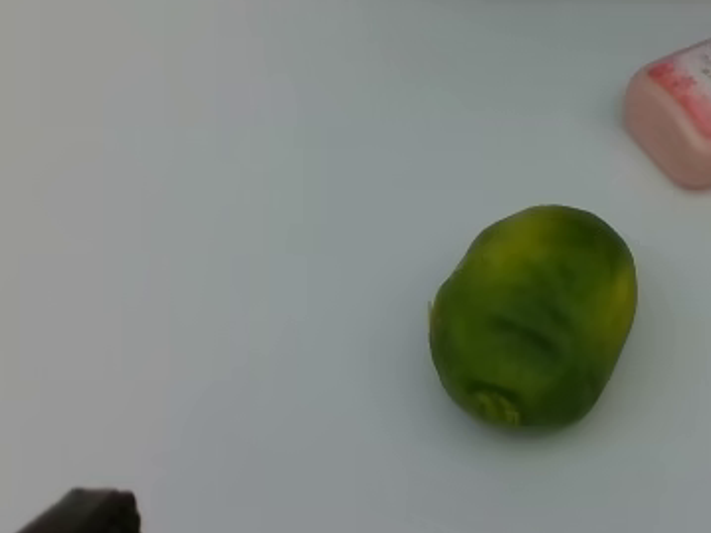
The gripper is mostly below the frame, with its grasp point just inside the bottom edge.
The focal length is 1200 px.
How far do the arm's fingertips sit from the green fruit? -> 23.3 cm
